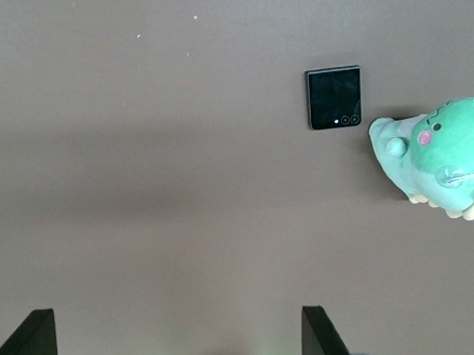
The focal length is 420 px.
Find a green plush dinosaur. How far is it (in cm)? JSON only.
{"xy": [452, 156], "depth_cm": 42.8}
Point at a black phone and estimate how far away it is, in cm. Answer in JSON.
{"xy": [332, 86], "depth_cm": 56.8}
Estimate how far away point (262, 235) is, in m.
0.641
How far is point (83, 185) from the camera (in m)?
0.635
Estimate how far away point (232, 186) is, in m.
0.624
